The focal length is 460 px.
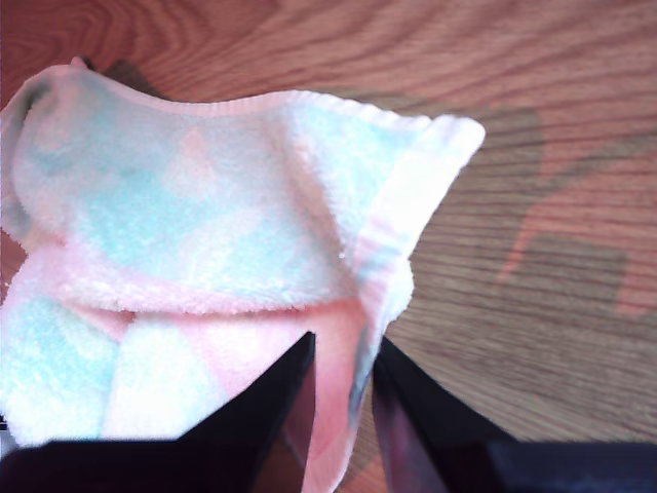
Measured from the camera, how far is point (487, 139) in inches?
4.75

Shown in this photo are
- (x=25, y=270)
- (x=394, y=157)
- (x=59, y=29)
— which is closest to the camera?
(x=394, y=157)

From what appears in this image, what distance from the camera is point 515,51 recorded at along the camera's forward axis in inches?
4.53

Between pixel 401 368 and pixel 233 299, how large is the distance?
0.069m

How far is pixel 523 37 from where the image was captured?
114mm

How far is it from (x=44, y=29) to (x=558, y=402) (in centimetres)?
35.6

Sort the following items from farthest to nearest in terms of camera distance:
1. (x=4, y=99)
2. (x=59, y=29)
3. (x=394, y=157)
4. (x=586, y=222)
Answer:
(x=4, y=99) > (x=59, y=29) > (x=394, y=157) > (x=586, y=222)

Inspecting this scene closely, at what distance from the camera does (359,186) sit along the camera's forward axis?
129 mm

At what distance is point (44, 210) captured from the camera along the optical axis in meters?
0.195

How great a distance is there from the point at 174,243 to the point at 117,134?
68 mm

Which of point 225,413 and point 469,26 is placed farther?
point 469,26

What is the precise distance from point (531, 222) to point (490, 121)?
1.10 inches

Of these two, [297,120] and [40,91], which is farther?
[40,91]

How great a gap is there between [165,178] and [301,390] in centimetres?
11.8

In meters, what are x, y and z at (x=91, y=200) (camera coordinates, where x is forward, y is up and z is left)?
(0.189, 0.020, 0.099)

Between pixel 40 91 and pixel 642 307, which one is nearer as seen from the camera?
pixel 642 307

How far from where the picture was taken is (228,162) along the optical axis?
172mm

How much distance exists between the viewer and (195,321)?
6.66 inches

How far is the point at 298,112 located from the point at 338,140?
20 millimetres

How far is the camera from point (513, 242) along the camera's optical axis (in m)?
0.117

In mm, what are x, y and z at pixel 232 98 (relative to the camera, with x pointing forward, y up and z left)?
(184, 60, 41)

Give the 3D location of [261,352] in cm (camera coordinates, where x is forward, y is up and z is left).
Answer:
(15.7, -3.5, 2.5)

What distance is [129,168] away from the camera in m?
0.194
